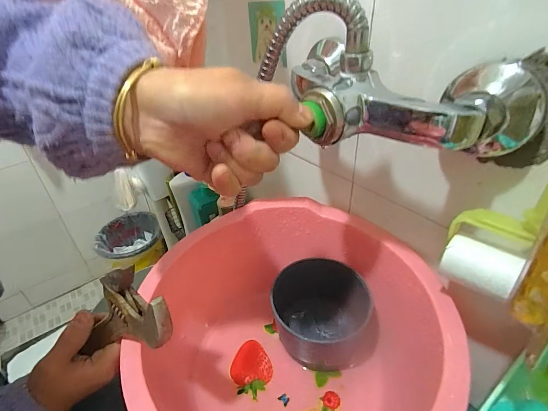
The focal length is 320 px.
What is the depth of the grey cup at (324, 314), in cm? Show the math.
Opposite edges: (324, 258), (324, 371)
Actual size ≈ 13.4 cm
Apparent size = 371 - 258 = 113 px
Depth = focal length · actual size / apparent size = 320 · 13.4 / 113 = 37.9 cm
